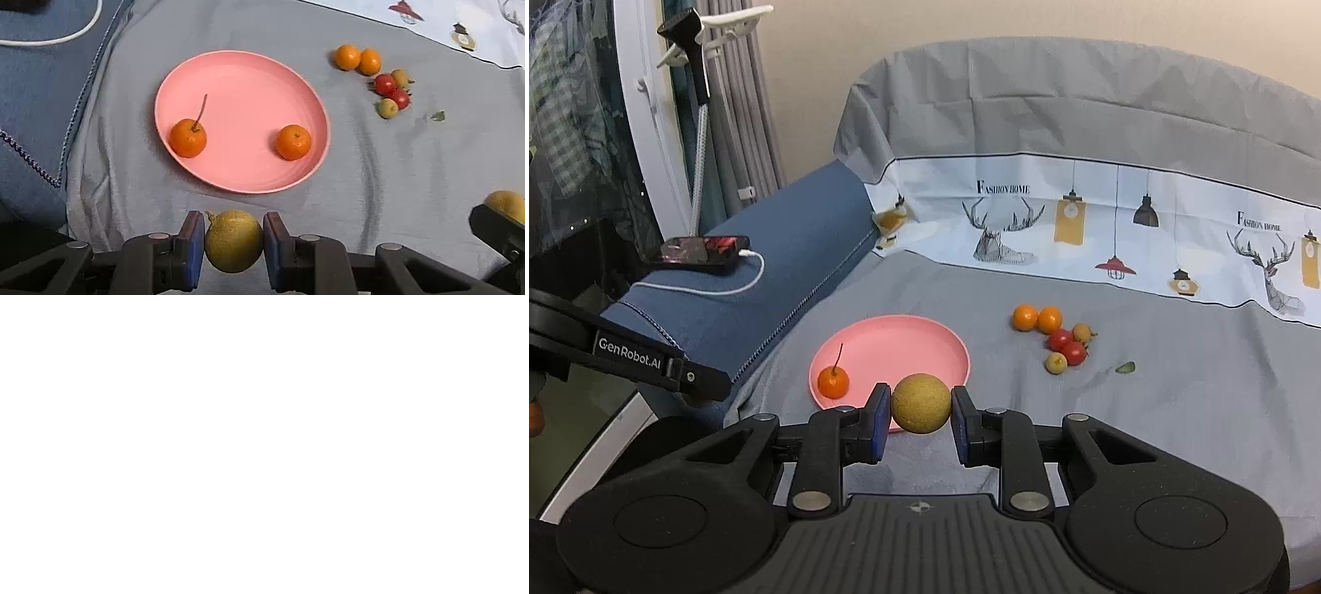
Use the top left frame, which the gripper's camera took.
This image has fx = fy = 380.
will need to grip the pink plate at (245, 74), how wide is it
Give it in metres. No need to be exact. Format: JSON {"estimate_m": 0.20}
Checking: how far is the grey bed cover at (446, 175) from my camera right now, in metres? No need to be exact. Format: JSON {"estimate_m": 0.44}
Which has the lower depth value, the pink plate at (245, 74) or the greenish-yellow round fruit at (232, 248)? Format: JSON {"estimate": "greenish-yellow round fruit"}
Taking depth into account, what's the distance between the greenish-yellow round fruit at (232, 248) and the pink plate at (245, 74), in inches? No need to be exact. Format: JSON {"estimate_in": 14}
